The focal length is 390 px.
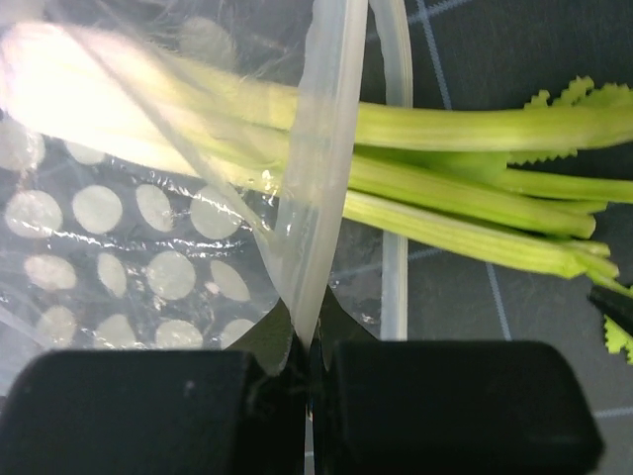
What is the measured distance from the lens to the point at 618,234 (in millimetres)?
179

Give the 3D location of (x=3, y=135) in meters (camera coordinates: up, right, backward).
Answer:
(0.056, -0.167, -0.204)

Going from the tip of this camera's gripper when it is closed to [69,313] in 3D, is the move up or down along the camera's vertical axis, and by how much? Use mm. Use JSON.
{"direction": "down", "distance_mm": 25}

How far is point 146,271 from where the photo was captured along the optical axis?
8.62 inches

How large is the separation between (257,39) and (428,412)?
19.4cm

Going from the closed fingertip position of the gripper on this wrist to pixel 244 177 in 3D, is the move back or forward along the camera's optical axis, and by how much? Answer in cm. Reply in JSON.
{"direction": "forward", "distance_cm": 4.3}

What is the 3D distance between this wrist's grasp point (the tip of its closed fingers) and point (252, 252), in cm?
7.0

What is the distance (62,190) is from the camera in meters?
0.211

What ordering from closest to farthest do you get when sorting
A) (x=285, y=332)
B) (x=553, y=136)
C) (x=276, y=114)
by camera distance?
(x=285, y=332), (x=553, y=136), (x=276, y=114)

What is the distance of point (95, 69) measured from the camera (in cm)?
18.6

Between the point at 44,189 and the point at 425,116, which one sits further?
the point at 44,189

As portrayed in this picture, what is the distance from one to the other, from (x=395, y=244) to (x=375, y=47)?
0.095 metres

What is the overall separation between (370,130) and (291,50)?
62mm

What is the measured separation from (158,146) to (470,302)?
17.7cm

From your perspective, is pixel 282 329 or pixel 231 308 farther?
pixel 231 308

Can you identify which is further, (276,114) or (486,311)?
(486,311)

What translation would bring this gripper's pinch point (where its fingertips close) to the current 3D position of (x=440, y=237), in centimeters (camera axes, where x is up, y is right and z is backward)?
(1.9, 5.8, -2.3)

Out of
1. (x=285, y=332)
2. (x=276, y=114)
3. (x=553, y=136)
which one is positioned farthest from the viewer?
(x=276, y=114)

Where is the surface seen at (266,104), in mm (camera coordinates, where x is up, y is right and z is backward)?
(63, -24, -181)

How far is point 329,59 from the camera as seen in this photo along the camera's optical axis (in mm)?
179

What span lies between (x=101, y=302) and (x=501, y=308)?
22.3 centimetres

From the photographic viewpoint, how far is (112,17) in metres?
0.188

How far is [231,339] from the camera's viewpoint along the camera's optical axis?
221 mm

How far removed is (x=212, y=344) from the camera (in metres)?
0.223

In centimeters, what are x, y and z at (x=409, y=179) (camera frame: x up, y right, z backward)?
(2.6, 4.0, -16.9)

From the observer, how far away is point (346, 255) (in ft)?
0.677

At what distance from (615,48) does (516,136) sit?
0.202 ft
